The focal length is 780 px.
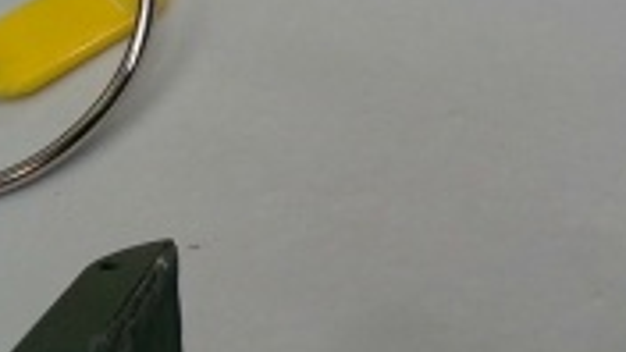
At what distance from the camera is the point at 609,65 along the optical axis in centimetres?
15.8

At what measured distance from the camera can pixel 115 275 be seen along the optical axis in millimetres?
84

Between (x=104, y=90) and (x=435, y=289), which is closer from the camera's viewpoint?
(x=435, y=289)

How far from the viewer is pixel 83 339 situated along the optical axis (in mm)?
71

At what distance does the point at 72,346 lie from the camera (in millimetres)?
69

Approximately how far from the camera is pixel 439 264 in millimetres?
136

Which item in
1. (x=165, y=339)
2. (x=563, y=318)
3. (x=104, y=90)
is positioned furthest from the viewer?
(x=104, y=90)

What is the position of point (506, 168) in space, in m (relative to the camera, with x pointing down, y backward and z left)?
(-0.001, -0.146, -0.037)

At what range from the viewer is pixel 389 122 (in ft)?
0.507

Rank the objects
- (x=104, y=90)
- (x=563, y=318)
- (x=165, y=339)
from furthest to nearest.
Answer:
1. (x=104, y=90)
2. (x=563, y=318)
3. (x=165, y=339)

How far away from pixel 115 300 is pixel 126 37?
0.348 ft

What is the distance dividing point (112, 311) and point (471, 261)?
3.01 inches

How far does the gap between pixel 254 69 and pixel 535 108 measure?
0.058 meters

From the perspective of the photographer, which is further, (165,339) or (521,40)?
(521,40)

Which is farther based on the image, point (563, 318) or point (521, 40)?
point (521, 40)

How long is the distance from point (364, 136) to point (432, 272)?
0.032 metres

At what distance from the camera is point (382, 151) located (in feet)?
0.494

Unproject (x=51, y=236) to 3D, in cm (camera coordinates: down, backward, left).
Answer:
(1.2, -14.6, 4.9)

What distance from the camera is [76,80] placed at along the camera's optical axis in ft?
0.550

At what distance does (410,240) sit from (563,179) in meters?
0.032

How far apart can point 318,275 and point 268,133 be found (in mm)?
34

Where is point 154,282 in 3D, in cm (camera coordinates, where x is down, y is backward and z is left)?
(1.2, -8.4, 1.7)

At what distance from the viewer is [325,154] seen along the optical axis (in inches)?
5.96
